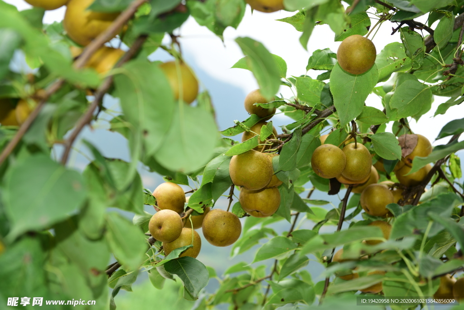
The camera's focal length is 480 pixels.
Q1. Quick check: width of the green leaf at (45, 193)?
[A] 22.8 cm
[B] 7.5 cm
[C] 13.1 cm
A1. B

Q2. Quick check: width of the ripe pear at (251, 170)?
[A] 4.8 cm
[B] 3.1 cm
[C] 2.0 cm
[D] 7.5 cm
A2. D

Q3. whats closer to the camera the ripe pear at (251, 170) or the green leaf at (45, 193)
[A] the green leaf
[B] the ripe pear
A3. A

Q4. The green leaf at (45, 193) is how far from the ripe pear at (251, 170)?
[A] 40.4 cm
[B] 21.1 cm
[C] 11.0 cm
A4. A

